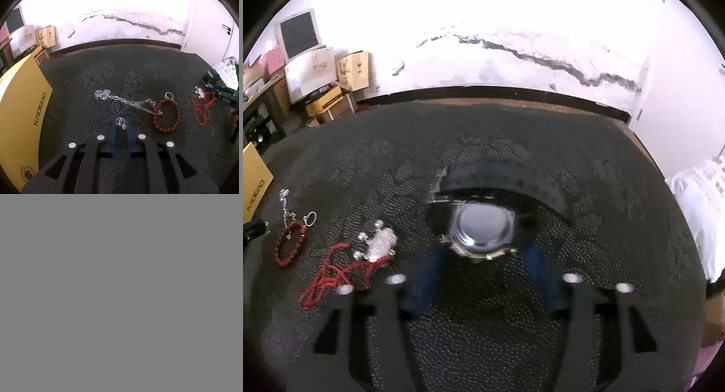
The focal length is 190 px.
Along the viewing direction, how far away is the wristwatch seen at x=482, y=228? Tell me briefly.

It's about 4.3 in away.

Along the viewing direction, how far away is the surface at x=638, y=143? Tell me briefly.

It's about 40.5 in away.

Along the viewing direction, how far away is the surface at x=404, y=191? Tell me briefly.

It's about 6.1 in away.

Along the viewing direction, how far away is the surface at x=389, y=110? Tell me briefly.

It's about 10.5 in away.

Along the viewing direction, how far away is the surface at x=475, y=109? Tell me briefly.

It's about 9.9 in away.

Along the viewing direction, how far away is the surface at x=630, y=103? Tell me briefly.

It's about 41.6 in away.

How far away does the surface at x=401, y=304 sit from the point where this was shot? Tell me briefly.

About 2.3 in.

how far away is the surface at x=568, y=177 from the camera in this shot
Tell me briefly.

I'd say 6.6 in.

